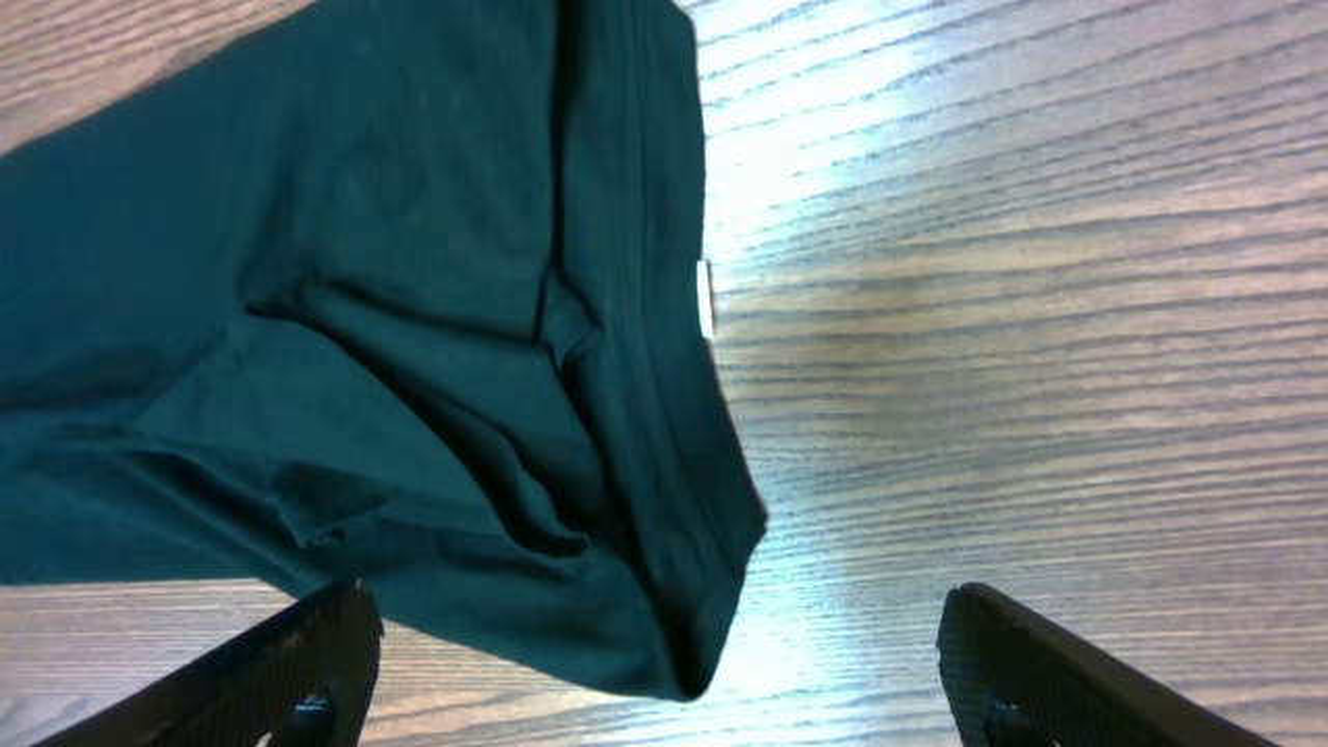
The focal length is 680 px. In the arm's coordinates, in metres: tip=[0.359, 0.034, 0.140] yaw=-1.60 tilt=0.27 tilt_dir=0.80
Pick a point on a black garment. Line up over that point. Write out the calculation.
Black garment: at (357, 374)
Going straight down, the gripper lands at: (744, 370)
Gap right in the image ≈ -0.144 m
Gap up in the image ≈ -0.007 m
Image right, in the arm's axes = (cos(yaw), sin(yaw)) = (cos(-1.60), sin(-1.60)) = (-0.029, -1.000)
Image up, in the arm's axes = (-sin(yaw), cos(yaw)) = (1.000, -0.029)
Move = gap right × image right + gap up × image up = -0.144 × (-0.029, -1.000) + (-0.007) × (1.000, -0.029) = (-0.003, 0.144) m
Target = tip + move = (0.359, 0.034) + (-0.003, 0.144) = (0.356, 0.178) m
Length of the move = √((-0.003)² + 0.144²) = 0.144 m
Lined up to begin with (within 0.02 m)? 0.144 ≥ 0.02, so no
